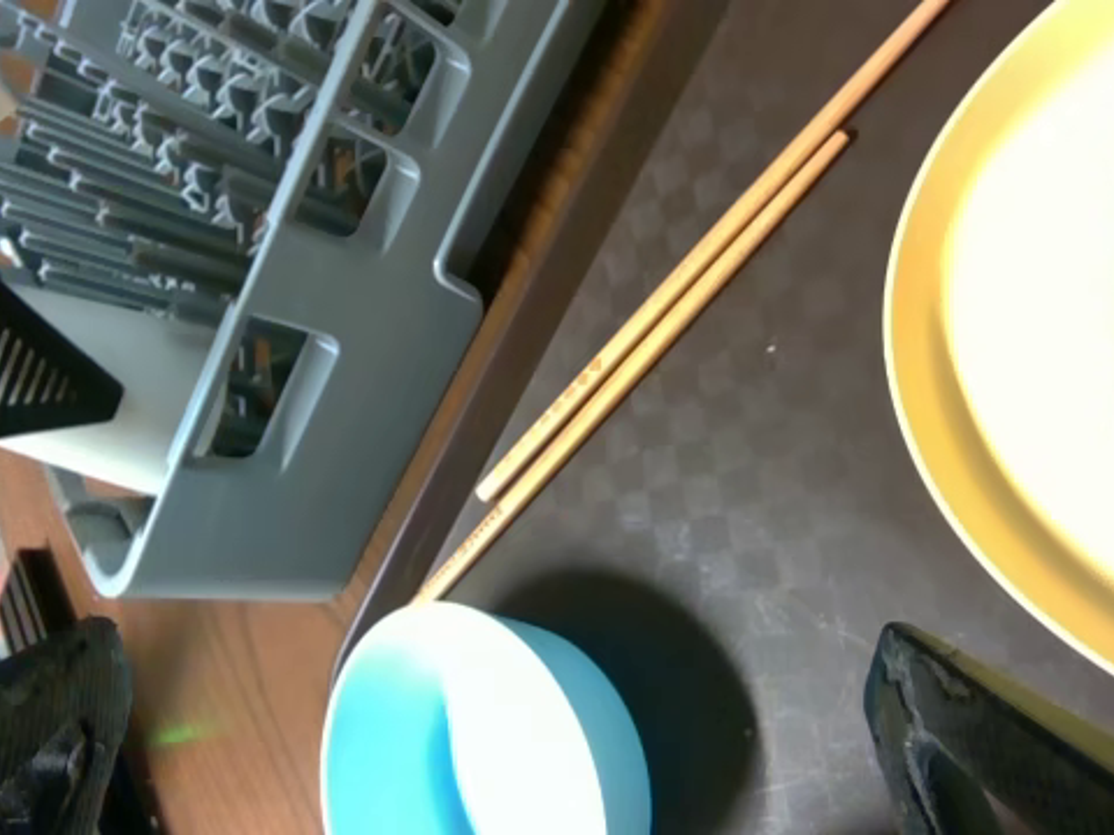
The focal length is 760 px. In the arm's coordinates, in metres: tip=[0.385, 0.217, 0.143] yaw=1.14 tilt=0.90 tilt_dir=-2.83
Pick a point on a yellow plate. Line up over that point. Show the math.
Yellow plate: at (1064, 253)
Where the gripper would land: (842, 622)
Error right in the picture ≈ 0.059 m
Error up in the picture ≈ 0.090 m
Picture right, in the arm's axes = (cos(yaw), sin(yaw)) = (cos(1.14), sin(1.14)) = (0.418, 0.909)
Picture up, in the arm's axes = (-sin(yaw), cos(yaw)) = (-0.909, 0.418)
Move = error right · picture right + error up · picture up = 0.059 · (0.418, 0.909) + 0.090 · (-0.909, 0.418) = (-0.057, 0.091) m
New position = tip + move = (0.385, 0.217) + (-0.057, 0.091) = (0.328, 0.308) m
Length of the move = √((-0.057)² + 0.091²) = 0.107 m
Lined up to begin with (within 0.02 m)? 0.107 ≥ 0.02, so no
